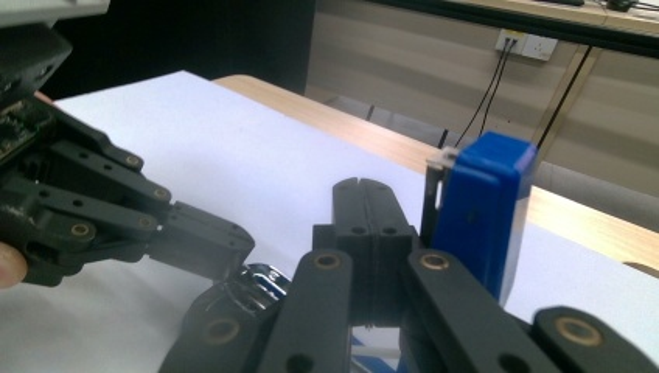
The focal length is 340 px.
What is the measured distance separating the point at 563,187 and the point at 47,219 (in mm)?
1446

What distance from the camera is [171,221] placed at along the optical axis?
142 mm

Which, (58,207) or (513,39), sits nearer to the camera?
(58,207)

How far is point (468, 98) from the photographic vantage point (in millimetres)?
1277

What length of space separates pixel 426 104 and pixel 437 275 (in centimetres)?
141.0

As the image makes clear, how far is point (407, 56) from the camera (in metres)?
1.33

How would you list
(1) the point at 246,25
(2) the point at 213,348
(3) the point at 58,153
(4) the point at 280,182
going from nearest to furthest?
(2) the point at 213,348
(3) the point at 58,153
(4) the point at 280,182
(1) the point at 246,25

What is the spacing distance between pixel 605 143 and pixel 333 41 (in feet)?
3.58

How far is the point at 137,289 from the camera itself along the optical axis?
0.613 ft

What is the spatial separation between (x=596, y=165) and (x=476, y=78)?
1.683 feet

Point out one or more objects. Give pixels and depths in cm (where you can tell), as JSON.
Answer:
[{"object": "stapler", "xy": [257, 283], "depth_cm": 17.0}, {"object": "upright blue block", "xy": [487, 213]}]

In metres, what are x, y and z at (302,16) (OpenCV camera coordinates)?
(-0.087, -0.556, 1.102)

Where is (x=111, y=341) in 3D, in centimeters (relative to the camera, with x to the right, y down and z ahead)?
(-10.6, 7.6, 16.3)

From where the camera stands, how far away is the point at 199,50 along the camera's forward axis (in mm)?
853

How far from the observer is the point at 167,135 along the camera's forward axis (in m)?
0.33

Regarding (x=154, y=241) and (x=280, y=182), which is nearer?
(x=154, y=241)

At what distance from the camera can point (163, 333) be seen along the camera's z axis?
0.17 meters

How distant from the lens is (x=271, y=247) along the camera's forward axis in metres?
0.22
